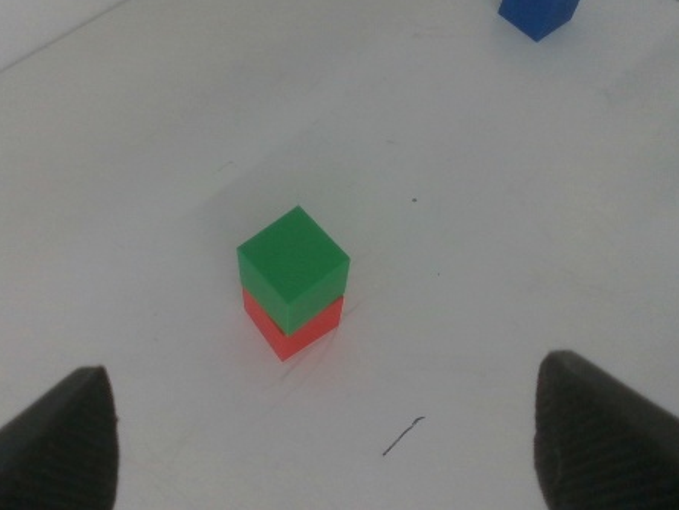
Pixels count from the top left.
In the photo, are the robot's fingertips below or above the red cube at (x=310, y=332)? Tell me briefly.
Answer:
The robot's fingertips appear below the red cube at (x=310, y=332) in the photo.
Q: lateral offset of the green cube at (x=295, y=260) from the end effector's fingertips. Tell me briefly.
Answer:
I'd say 0.011 m to the left.
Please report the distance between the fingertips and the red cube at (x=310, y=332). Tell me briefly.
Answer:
Around 0.357 m to the red cube at (x=310, y=332).
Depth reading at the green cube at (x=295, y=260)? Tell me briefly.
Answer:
0.416 m or so.
